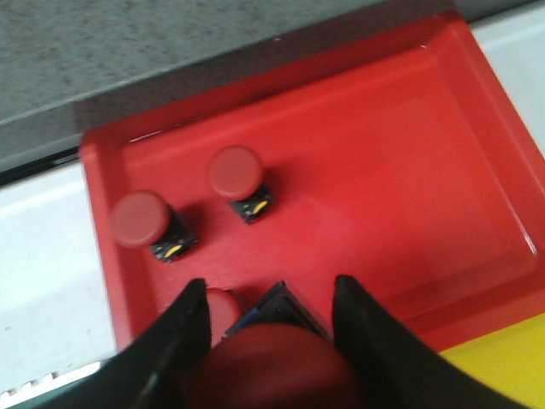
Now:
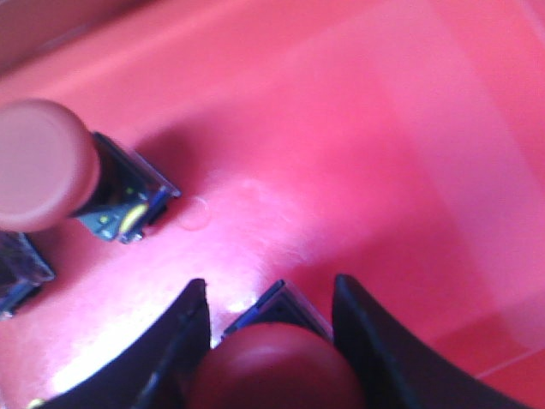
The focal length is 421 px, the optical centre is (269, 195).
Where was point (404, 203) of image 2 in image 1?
[392, 218]
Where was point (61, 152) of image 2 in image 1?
[251, 169]
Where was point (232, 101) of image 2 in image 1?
[304, 156]
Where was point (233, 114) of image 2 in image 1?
[304, 163]
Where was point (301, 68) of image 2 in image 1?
[342, 143]
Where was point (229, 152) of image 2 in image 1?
[300, 183]
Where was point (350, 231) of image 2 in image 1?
[363, 231]
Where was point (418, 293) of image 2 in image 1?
[397, 265]
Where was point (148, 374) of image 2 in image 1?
on the gripper
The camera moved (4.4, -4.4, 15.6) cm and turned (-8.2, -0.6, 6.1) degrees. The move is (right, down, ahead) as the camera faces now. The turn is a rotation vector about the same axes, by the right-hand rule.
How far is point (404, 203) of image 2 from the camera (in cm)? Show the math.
In image 1: (392, 218)
Lens distortion: small
Corrected for the turn = (392, 218) rotated by (8.2, 0.6, -6.1) degrees = (396, 144)
Shift in y = 144 - 203 = -59 px
Pixels from centre = 144 - 195 = -51 px
Depth = (focal length * move down - pixels from centre * move ahead) / shift = (421 * (-4.4) - (-51) * 15.6) / (-59) = (-1852.4 - (-795.6)) / (-59) = -1056.8 / (-59) = 17.9 cm
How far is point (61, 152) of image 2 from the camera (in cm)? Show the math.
In image 1: (251, 169)
Lens distortion: small
Corrected for the turn = (251, 169) rotated by (8.2, 0.6, -6.1) degrees = (249, 110)
Shift in x = 249 - 61 = 188 px
Pixels from centre = 249 - 269 = -20 px
Depth = (focal length * move right - pixels from centre * move ahead) / shift = (421 * 4.4 - (-20) * 15.6) / 188 = (1852.4 - (-312)) / 188 = 2164.4 / 188 = 11.5 cm
